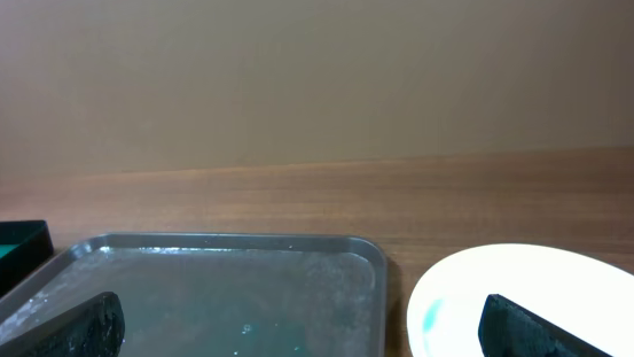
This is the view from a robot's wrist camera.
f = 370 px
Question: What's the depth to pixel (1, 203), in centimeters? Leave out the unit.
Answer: 65.9

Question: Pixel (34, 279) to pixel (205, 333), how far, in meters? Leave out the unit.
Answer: 0.245

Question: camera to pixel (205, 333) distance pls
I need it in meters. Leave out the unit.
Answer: 0.327

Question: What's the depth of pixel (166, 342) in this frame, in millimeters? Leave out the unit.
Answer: 323

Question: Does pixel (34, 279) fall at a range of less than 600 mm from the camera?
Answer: yes

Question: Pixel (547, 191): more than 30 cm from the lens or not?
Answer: yes

